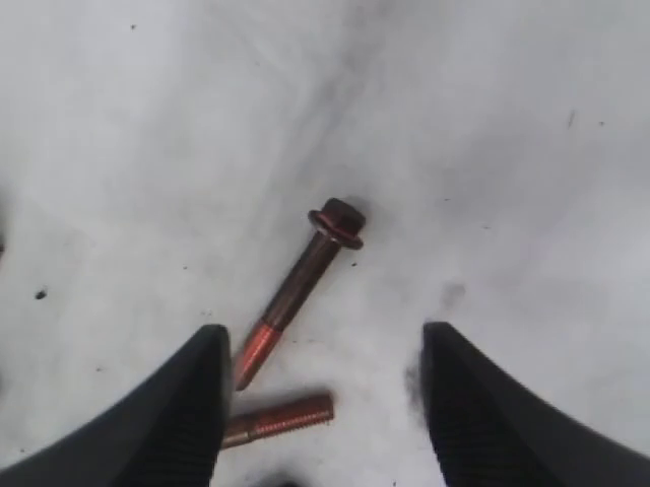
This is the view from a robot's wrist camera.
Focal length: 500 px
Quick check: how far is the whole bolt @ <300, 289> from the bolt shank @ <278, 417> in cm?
5 cm.
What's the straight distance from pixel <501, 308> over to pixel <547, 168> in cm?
5 cm.
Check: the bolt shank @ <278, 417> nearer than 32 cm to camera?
Yes.
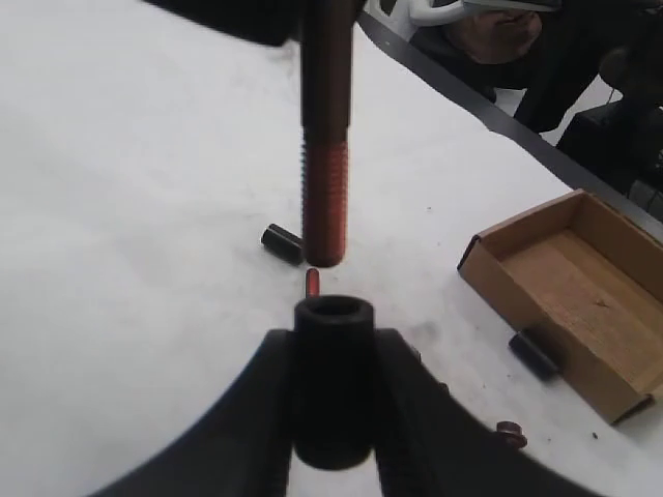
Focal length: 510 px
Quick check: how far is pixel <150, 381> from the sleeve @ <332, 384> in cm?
22 cm.
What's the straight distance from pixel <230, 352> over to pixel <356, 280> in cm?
11 cm.
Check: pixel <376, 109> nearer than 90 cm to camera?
Yes.
